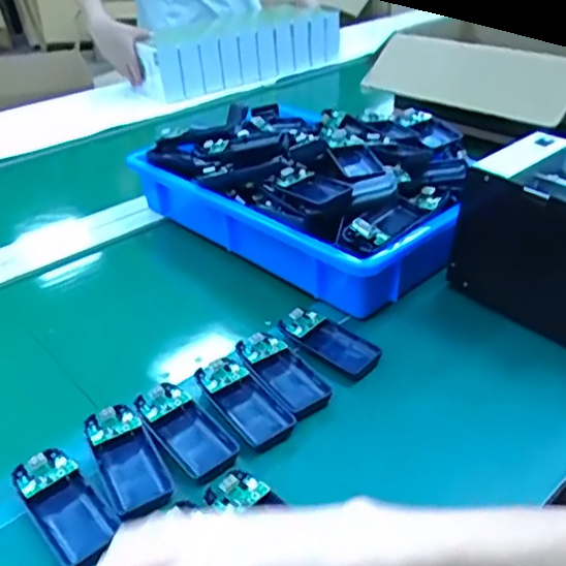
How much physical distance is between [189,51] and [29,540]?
1066 mm

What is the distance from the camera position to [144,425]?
0.494m

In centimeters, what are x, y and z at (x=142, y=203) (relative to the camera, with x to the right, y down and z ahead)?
(-21.0, -11.8, 89.6)

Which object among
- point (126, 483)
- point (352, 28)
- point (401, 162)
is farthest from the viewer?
point (352, 28)

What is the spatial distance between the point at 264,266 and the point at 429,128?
28.7cm

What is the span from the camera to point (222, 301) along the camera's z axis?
72.7 centimetres

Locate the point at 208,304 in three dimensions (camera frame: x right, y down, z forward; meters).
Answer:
(-0.091, 0.026, 0.732)

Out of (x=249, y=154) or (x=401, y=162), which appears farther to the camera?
(x=249, y=154)

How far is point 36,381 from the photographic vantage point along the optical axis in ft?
2.011

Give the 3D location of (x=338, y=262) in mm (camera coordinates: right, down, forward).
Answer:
(53, -19, 580)

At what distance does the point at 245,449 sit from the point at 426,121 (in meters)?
0.505

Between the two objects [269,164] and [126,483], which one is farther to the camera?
[269,164]

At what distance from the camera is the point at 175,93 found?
49.60 inches

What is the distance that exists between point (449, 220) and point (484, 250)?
5.3 centimetres

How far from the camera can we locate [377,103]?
117.3 centimetres

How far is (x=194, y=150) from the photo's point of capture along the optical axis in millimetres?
800

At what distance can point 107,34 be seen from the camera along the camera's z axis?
1.278m

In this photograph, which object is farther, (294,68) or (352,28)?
(352,28)

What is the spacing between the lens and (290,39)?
137.5 cm

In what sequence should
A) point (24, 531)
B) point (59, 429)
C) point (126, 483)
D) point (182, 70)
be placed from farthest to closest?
point (182, 70)
point (59, 429)
point (126, 483)
point (24, 531)

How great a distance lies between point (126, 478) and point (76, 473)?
37mm

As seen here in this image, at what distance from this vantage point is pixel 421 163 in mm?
662
